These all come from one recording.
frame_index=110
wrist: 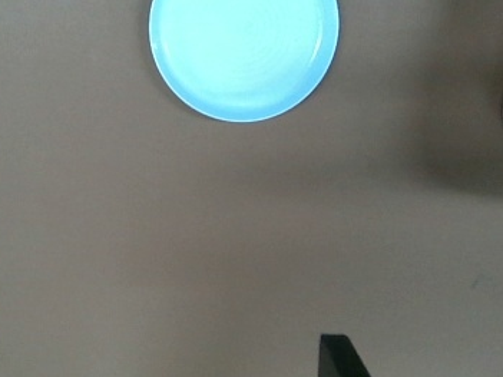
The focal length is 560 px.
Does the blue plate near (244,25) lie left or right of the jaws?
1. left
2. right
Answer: 2. right
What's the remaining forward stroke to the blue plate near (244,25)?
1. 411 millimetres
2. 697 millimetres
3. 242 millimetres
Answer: 1. 411 millimetres
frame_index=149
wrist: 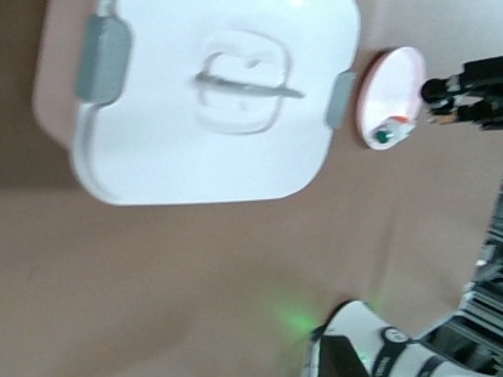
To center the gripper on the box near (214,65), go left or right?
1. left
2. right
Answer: 2. right
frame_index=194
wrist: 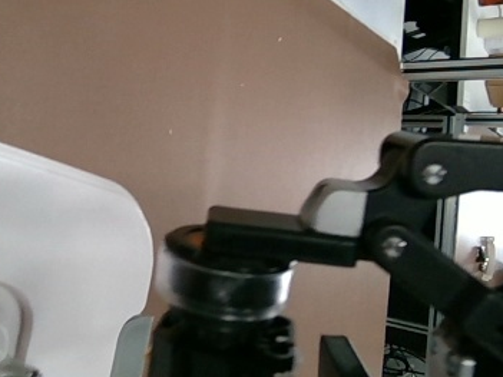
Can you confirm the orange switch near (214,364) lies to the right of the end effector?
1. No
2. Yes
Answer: 2. Yes
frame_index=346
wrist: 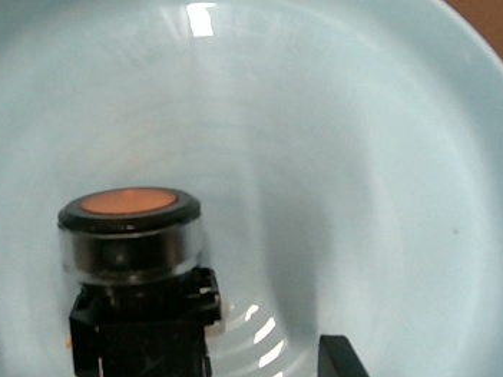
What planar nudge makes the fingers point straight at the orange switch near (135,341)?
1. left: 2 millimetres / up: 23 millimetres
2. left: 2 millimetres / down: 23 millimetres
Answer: 1. left: 2 millimetres / up: 23 millimetres
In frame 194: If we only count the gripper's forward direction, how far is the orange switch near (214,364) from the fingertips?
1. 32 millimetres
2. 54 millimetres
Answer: 1. 32 millimetres
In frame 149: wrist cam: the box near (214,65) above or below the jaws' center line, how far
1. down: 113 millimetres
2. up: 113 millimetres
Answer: 2. up: 113 millimetres
